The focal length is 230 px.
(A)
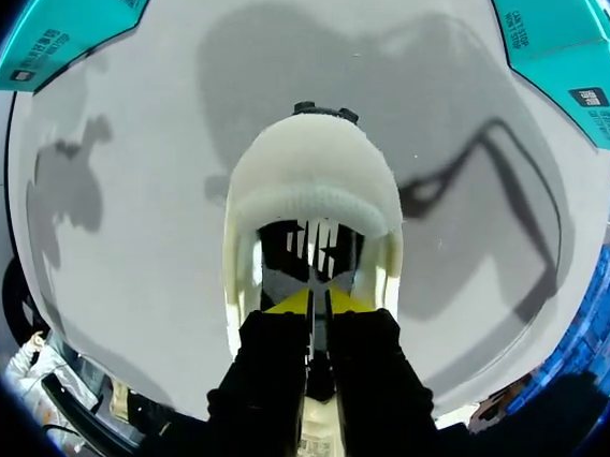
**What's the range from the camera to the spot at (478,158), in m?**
0.150

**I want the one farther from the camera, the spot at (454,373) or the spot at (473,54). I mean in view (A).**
spot at (454,373)

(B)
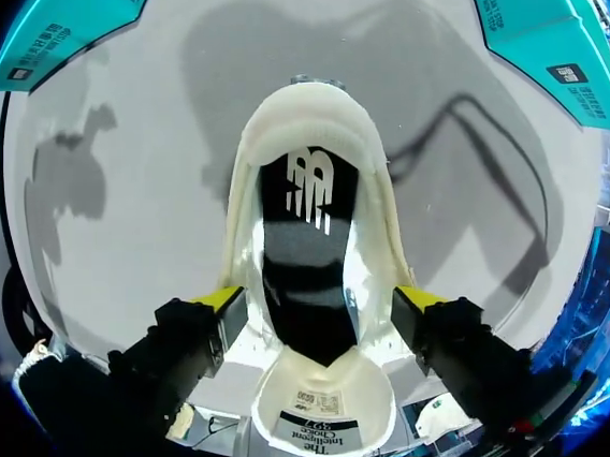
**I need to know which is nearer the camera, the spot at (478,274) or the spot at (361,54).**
spot at (361,54)

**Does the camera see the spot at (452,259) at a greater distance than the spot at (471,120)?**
yep

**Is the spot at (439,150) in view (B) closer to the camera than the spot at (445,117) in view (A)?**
nope

